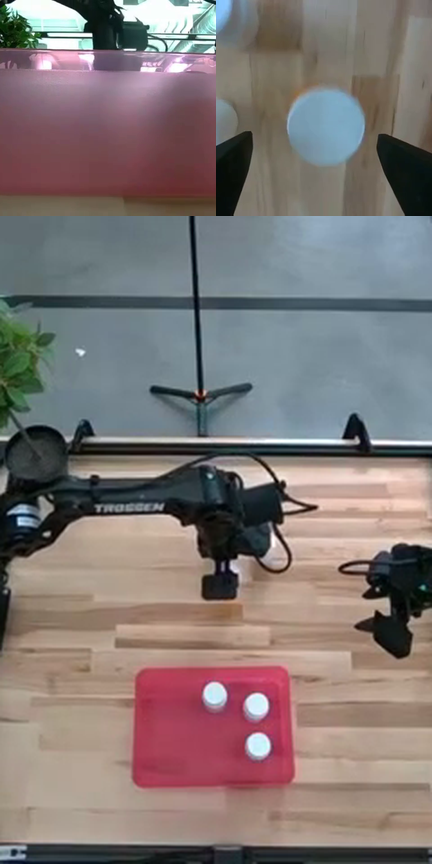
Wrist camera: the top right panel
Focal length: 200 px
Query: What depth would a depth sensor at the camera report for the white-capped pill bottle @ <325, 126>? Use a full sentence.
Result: Along the camera's viewing axis, the white-capped pill bottle @ <325, 126> is 11.1 cm out.
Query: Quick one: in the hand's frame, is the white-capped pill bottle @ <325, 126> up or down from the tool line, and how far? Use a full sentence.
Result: Seen from the wrist camera, the white-capped pill bottle @ <325, 126> sits off the gripper axis vertically, at 0.9 cm up.
